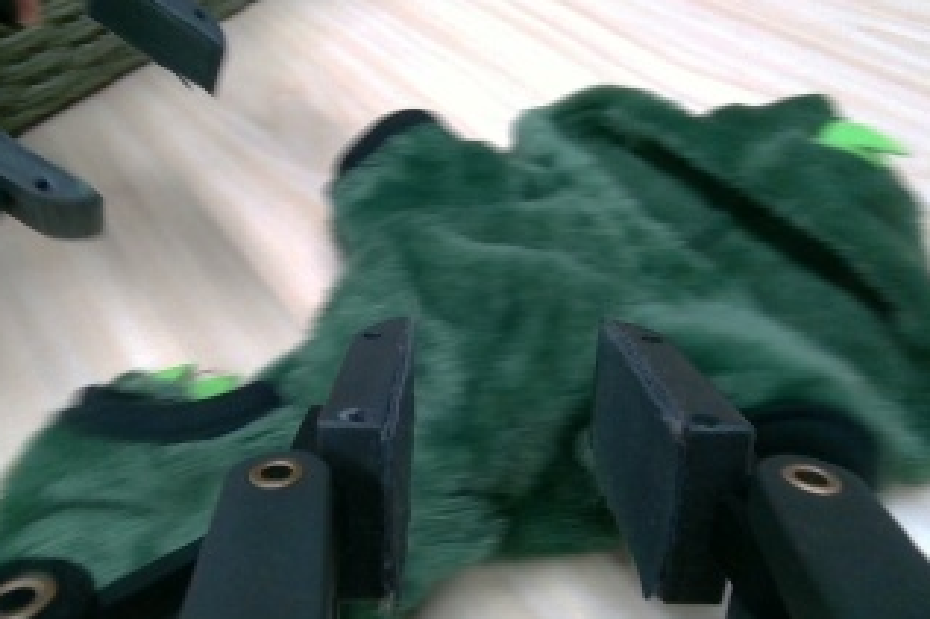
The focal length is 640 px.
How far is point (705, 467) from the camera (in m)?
0.071
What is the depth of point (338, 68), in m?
0.285
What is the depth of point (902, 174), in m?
0.201
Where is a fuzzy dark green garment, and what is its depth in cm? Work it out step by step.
Position in the image: (708, 227)
Opposite edges: (363, 136), (508, 555)
Apparent size = √((508 − 363)² + (555 − 136)²) = 443 px
True size ≈ 12.9 cm
Depth = focal length × true size / apparent size = 640 × 12.9 / 443 = 18.6 cm
